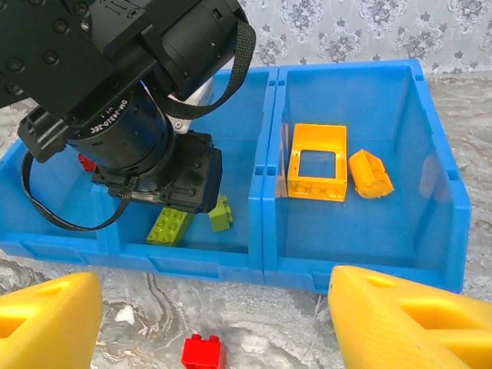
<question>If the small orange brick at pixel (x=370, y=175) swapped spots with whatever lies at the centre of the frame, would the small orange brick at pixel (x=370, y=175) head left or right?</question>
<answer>left</answer>
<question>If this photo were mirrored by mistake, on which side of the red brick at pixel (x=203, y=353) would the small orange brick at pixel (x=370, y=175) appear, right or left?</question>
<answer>left</answer>
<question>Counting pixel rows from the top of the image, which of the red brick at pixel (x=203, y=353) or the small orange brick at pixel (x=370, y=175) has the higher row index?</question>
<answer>the red brick</answer>
